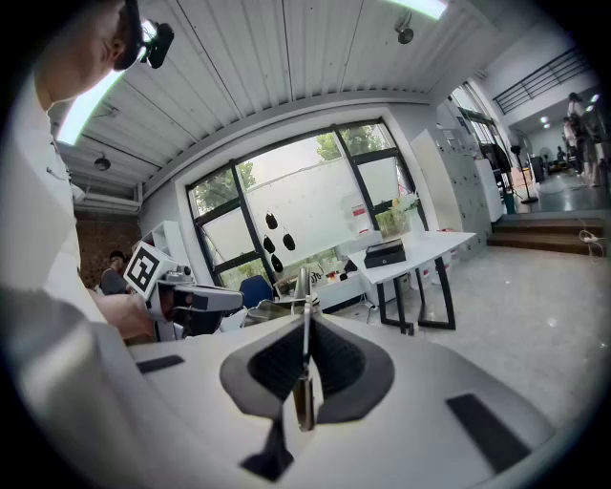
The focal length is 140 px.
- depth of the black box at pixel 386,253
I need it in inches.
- 30.5 inches
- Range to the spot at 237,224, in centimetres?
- 207.4 centimetres
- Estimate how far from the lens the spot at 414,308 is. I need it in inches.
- 47.7 inches
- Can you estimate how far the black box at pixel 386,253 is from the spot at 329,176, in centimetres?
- 167.5 centimetres
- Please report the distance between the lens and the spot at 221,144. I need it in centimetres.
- 164.0 centimetres
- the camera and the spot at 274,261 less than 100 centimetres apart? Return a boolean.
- false
